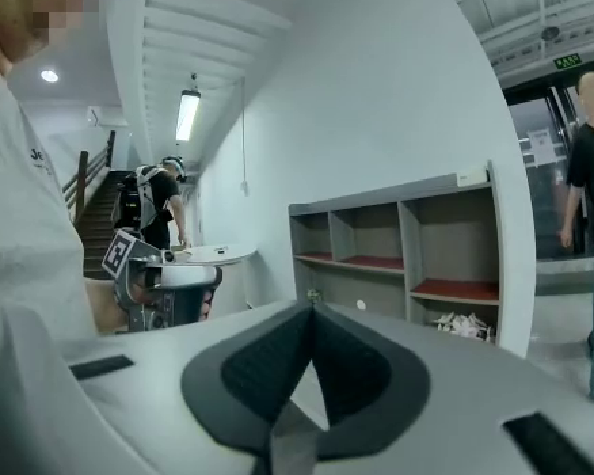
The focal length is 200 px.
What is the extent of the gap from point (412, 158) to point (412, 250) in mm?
313

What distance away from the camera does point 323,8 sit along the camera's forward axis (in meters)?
0.744

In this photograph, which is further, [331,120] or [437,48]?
[331,120]

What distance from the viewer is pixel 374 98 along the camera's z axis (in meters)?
0.655

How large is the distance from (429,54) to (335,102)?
483mm

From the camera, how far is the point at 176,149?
11.549ft

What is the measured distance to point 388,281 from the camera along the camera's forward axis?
0.743 m

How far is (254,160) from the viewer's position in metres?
1.700

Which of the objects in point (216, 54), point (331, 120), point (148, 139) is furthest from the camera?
point (148, 139)

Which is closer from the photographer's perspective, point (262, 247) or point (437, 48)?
point (437, 48)

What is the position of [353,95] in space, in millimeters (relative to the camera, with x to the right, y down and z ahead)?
(243, -620, 740)

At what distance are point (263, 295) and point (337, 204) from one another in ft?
4.124

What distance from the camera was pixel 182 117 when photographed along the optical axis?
189.8 centimetres

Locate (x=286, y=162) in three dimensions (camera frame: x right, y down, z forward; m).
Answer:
(-0.071, -0.480, 1.255)

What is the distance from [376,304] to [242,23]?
7.013 feet

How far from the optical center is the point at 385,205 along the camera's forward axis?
70.7cm

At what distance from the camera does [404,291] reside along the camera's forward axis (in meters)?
0.687
